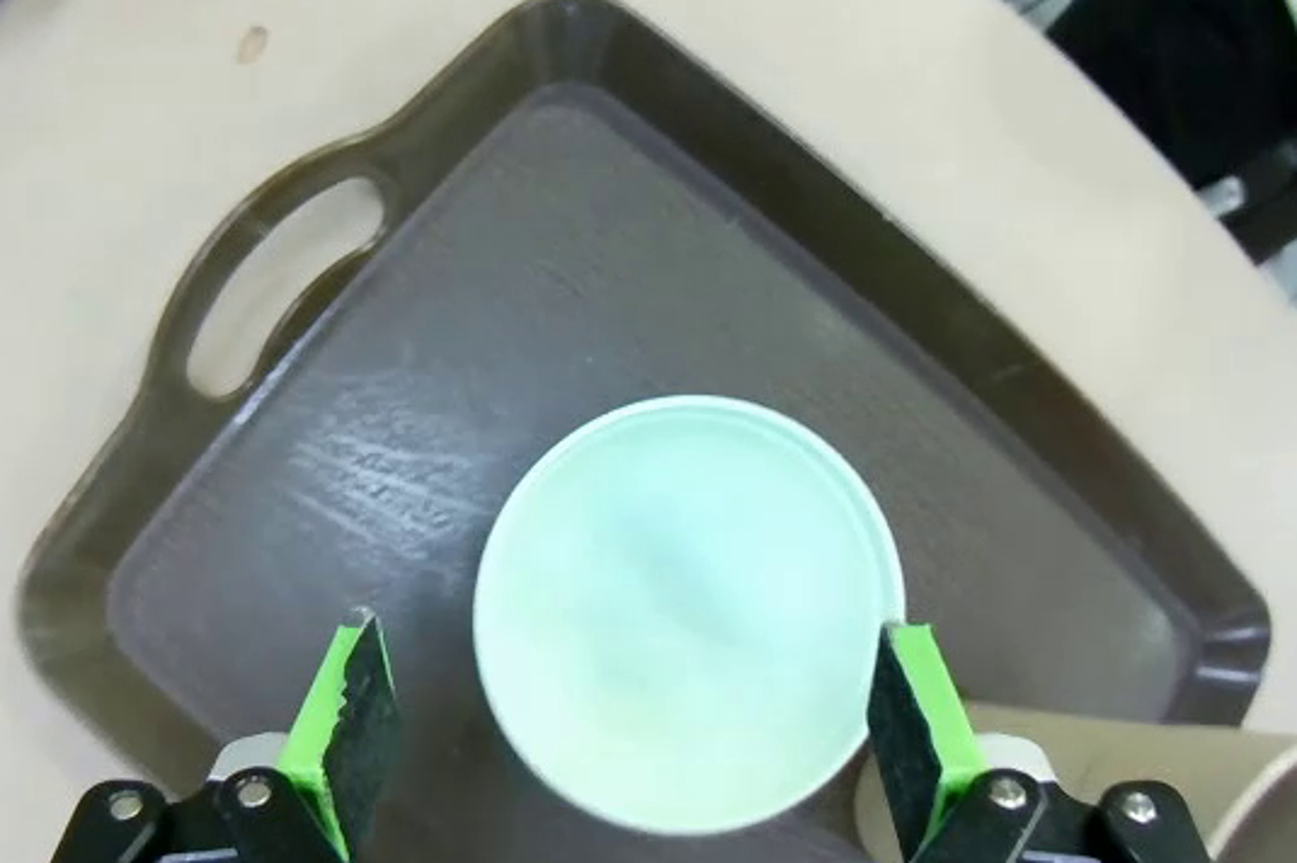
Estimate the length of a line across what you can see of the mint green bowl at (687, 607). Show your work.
Physical size ≈ 11.2 cm
Edge pixels: (616, 822), (753, 403)
Apparent size = sqrt((753 - 616)^2 + (822 - 403)^2) = 441 px
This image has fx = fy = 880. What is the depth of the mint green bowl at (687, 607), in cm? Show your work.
Depth = focal length * physical size / apparent size = 880 * 11.2 / 441 = 22.3 cm
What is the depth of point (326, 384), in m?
0.264
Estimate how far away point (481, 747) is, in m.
0.254
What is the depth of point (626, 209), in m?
0.289
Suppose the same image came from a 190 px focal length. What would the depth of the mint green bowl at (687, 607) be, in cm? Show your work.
Depth = focal length * physical size / apparent size = 190 * 11.2 / 441 = 4.8 cm
